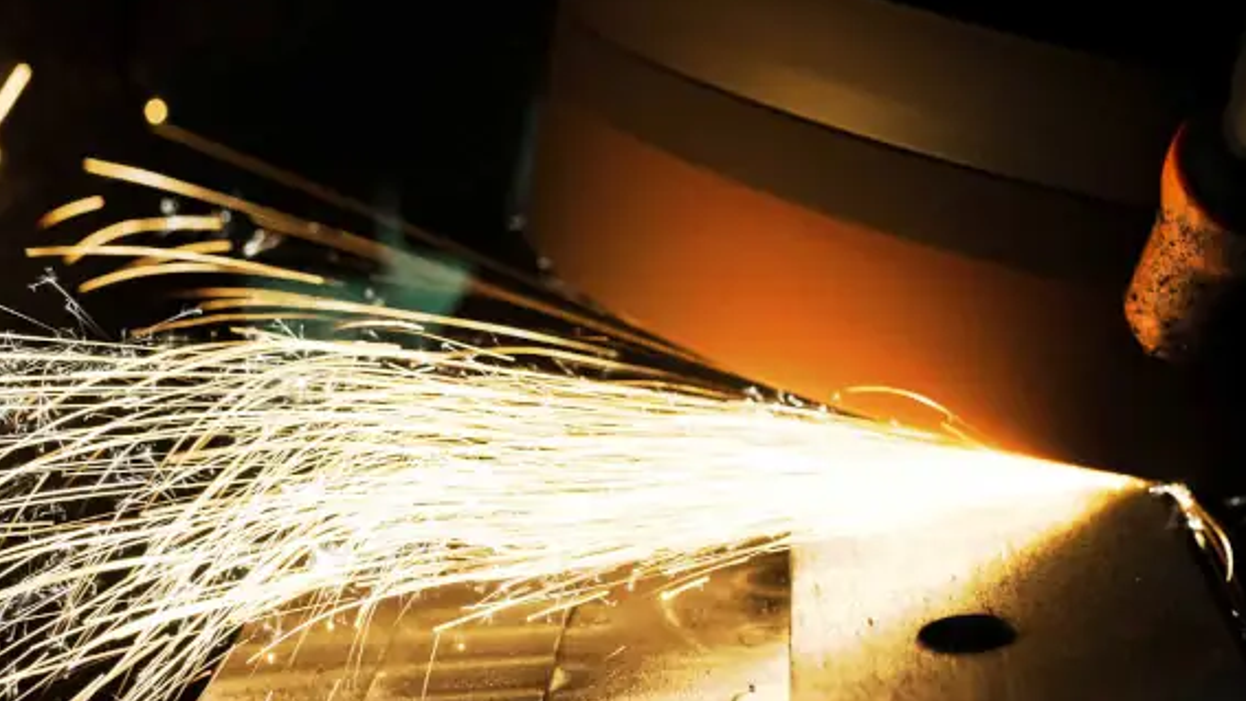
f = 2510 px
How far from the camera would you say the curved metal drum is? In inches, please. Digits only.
23.1
